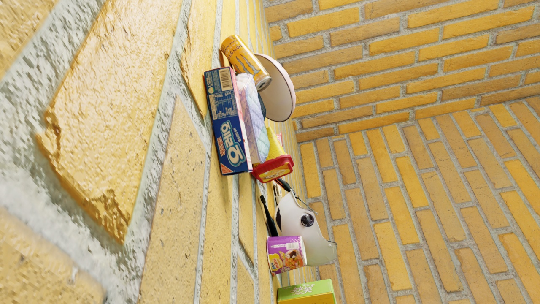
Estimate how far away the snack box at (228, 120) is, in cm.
75.7
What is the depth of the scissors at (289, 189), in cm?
137.2
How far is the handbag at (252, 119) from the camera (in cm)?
89.1
